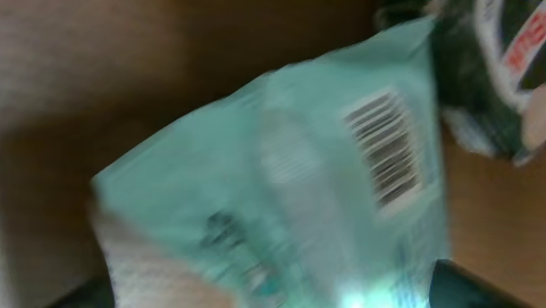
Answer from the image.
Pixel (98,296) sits 0.079 meters from the camera.
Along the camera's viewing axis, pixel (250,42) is 0.093 meters out.
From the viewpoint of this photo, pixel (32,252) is 0.084 meters away.
